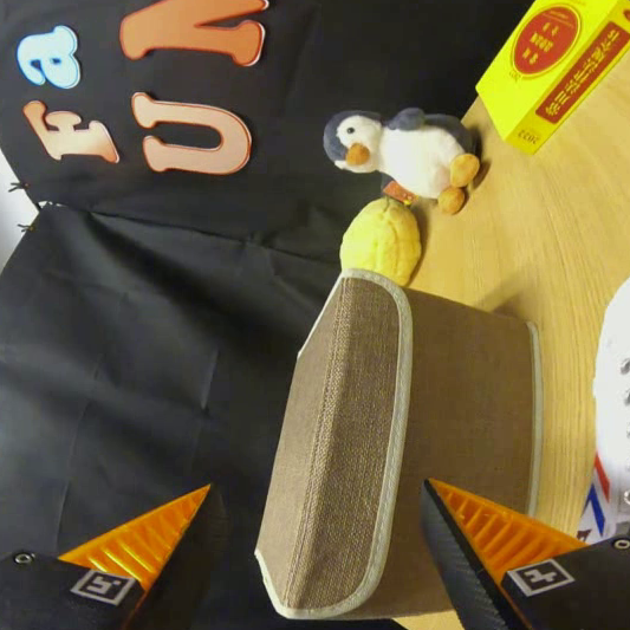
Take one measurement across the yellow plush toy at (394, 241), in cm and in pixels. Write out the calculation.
Actual size: about 12.4 cm
Edges: (348, 228), (422, 249)
Apparent size = sqrt((422 - 348)^2 + (249 - 228)^2) = 77 px
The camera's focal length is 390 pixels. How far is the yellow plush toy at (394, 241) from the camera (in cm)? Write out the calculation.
Distance from the camera = focal length * actual size / apparent size = 390 * 12.4 / 77 = 62.8 cm
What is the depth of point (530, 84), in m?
0.278
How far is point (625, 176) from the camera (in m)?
0.202
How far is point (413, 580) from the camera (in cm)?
18.1
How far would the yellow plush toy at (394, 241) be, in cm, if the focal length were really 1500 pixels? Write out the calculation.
Distance from the camera = focal length * actual size / apparent size = 1500 * 12.4 / 77 = 241.6 cm
